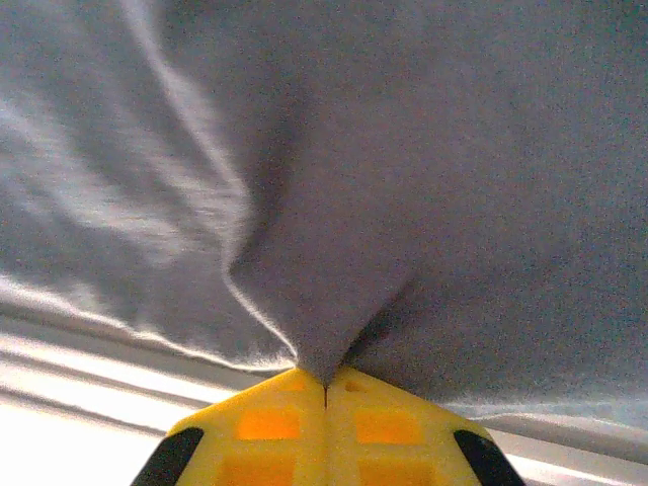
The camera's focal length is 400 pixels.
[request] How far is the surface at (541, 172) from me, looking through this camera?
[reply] 0.085 m
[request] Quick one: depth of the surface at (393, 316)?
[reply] 0.101 m
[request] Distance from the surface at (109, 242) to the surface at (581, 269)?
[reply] 0.132 m
